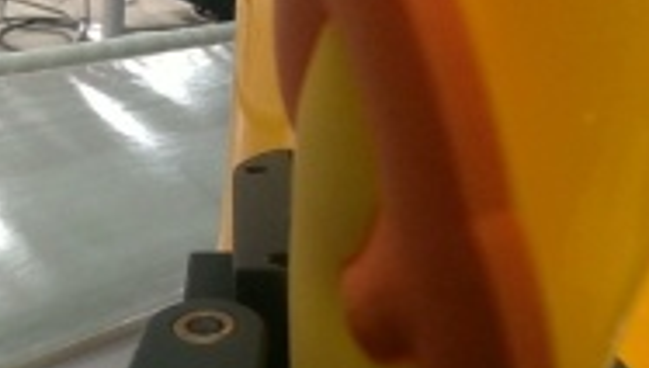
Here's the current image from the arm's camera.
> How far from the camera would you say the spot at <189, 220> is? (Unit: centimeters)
39.3
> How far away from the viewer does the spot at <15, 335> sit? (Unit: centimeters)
30.0
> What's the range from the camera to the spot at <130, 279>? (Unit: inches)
13.5
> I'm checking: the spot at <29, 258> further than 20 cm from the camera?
yes
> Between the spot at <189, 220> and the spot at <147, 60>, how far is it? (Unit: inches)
7.6
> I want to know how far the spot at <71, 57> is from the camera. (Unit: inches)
20.4
